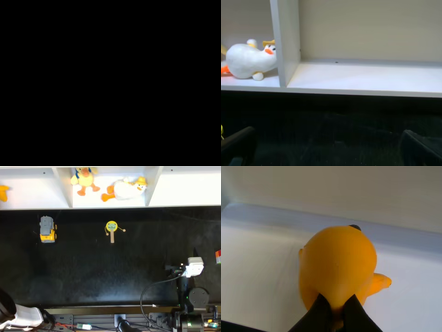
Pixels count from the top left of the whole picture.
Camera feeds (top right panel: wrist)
Align with the white divider @ (x=285, y=41): left or right? Tell me briefly. -> The white divider @ (x=285, y=41) lies to the gripper's left.
Would moving the gripper 14 centimetres in its pointing direction leave it still before the white divider @ (x=285, y=41)? Reply YES or NO. -> YES.
My hand camera: how far up or down to the white divider @ (x=285, y=41) from my aim? Answer in a sentence. -> Relative to where the jaws point in the wrist view, the white divider @ (x=285, y=41) is 0.6 centimetres up.
